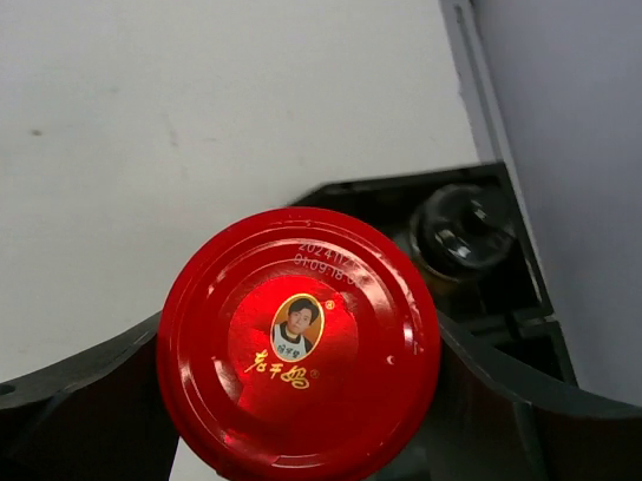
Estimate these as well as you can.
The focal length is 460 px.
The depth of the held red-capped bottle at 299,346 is 10.2 centimeters.
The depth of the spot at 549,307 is 31.1 centimeters.
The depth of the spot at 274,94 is 42.3 centimeters.
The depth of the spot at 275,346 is 10.2 centimeters.
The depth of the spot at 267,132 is 41.1 centimeters.
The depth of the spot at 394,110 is 43.5 centimeters.
